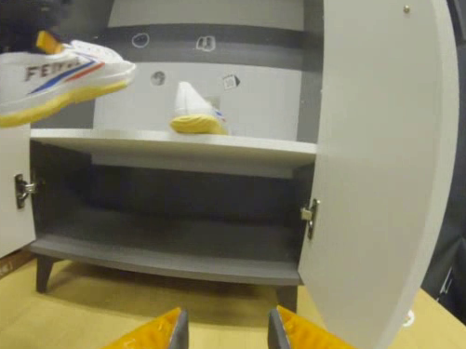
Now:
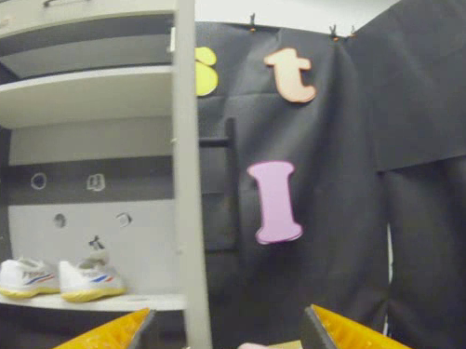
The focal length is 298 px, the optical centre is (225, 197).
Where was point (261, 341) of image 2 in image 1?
hidden
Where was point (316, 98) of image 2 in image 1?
hidden
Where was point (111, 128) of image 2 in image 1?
[229, 0]
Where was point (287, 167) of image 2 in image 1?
hidden
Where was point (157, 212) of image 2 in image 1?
[269, 78]
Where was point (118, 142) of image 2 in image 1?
[236, 13]
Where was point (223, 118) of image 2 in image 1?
hidden
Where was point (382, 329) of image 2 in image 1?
[446, 273]
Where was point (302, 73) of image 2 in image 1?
hidden
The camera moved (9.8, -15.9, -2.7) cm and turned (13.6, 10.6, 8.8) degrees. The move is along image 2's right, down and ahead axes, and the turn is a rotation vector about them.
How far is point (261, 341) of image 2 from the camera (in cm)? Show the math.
Same point in image 1: hidden, so can't triangulate
Depth by eye ≈ 83.2 cm
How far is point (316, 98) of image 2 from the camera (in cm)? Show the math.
Same point in image 1: hidden, so can't triangulate
Depth by eye ≈ 89.8 cm
